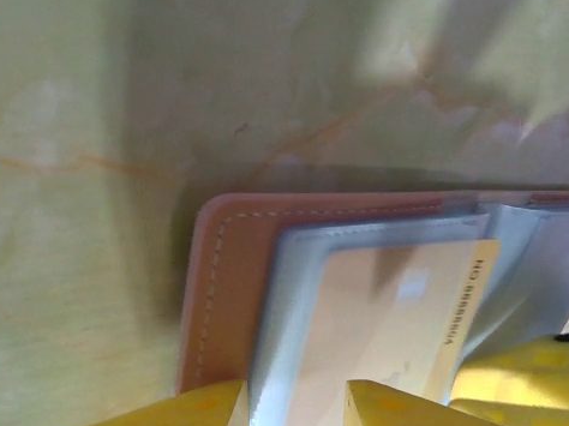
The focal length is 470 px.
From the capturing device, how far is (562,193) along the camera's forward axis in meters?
0.15

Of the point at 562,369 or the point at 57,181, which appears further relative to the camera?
the point at 562,369

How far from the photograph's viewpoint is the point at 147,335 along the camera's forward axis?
3.33 inches

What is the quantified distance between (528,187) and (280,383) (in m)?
0.09

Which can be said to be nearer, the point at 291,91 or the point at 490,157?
the point at 291,91

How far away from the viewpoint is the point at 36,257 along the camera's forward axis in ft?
0.23

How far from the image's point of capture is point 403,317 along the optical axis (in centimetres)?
10.7

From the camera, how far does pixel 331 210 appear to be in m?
0.09

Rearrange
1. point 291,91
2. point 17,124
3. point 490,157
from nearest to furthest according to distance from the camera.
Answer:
point 17,124 < point 291,91 < point 490,157

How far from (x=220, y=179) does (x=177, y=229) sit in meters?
0.01

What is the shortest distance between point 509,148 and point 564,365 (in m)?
0.07

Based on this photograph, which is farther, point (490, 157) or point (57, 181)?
point (490, 157)

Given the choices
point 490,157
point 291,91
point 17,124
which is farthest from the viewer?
point 490,157

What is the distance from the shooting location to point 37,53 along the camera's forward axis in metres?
0.06

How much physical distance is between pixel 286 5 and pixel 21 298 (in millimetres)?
60

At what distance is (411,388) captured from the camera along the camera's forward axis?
0.12 metres

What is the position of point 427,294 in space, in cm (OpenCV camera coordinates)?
(3.4, 1.9, 10.9)

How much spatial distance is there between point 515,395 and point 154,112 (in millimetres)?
134

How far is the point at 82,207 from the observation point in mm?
70

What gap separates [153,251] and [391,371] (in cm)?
6.8

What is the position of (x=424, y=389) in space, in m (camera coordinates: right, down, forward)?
(0.039, 0.049, 0.128)

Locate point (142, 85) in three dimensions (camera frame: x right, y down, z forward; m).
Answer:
(-0.020, -0.018, 0.068)

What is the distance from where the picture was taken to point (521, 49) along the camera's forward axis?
0.362ft
